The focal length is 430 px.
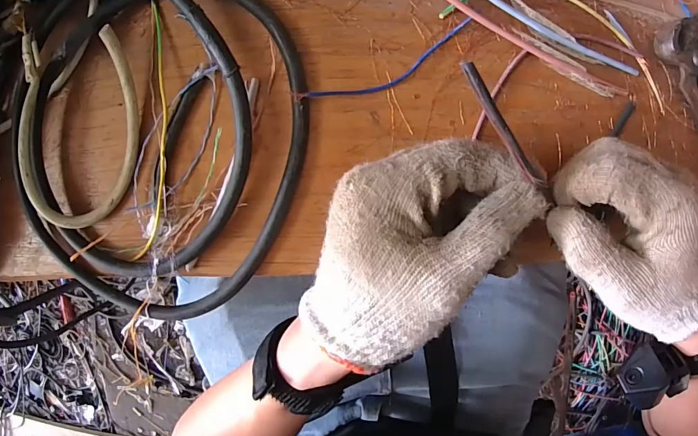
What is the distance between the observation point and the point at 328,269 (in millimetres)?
198

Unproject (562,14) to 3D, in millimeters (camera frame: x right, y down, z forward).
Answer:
(136, -141, 237)

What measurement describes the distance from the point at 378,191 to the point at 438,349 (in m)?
0.27

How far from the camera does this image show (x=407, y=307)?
18.0 cm

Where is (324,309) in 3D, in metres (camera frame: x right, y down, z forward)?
(-0.013, 0.043, 0.200)

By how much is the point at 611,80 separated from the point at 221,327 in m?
0.41

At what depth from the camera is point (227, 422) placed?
257 millimetres

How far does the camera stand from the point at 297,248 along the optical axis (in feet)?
0.82

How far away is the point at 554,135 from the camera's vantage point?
246 millimetres

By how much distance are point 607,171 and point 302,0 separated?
0.653ft

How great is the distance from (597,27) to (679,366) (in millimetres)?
240

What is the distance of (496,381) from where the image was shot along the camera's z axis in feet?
1.31

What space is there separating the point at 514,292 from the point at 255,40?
0.35 metres

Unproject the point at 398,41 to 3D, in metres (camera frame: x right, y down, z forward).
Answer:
(0.026, -0.107, 0.240)

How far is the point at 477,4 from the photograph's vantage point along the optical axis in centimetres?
23.5

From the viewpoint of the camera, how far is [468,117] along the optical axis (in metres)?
0.24

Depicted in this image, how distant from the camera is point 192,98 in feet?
0.78

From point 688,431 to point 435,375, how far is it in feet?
0.81
